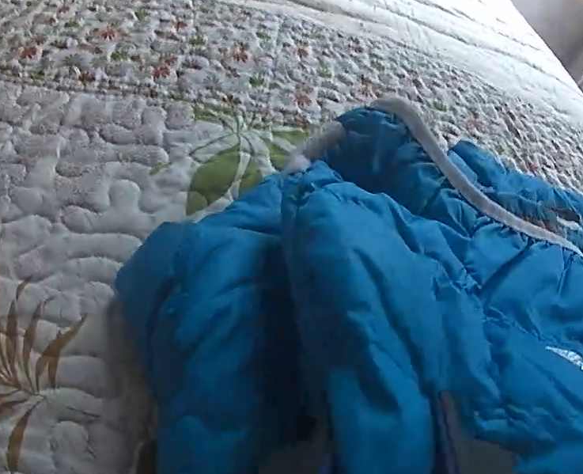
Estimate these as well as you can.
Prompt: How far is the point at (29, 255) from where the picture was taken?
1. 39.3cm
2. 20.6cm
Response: 2. 20.6cm

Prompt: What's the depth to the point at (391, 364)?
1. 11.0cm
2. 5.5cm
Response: 1. 11.0cm

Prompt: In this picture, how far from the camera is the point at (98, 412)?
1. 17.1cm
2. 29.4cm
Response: 1. 17.1cm

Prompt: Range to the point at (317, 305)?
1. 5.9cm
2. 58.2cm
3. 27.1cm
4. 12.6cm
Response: 4. 12.6cm

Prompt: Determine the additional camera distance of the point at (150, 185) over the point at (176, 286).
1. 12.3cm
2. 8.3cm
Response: 2. 8.3cm

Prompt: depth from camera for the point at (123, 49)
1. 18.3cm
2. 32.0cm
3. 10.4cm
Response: 2. 32.0cm

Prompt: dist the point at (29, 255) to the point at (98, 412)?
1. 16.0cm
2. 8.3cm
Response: 2. 8.3cm

